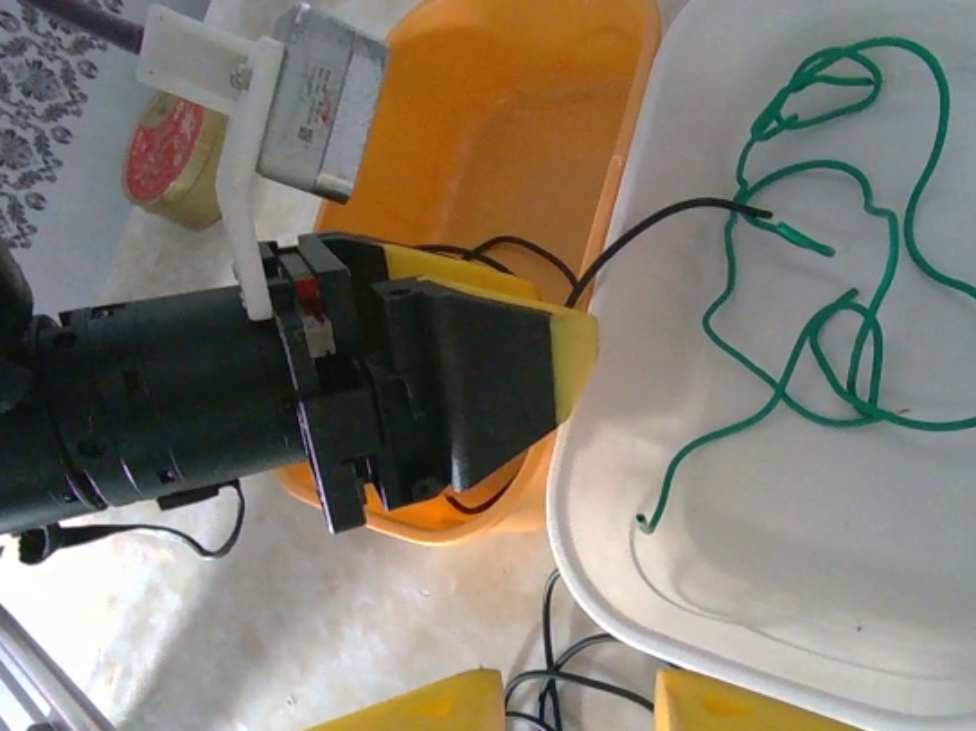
Does the white tray at column 921, row 588 have to move farther from or closer to the camera to get to the orange tray at column 509, row 103? Answer in JSON.
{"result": "farther"}
In the frame, which way do you look from the orange tray at column 509, row 103 to find the white tray at column 921, row 588: down or up? Answer in JSON.
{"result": "down"}
I'm trying to figure out the layout here. Is the orange tray at column 509, row 103 on the left or the right of the white tray at column 921, row 588 in the photo? Answer in JSON.
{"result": "left"}
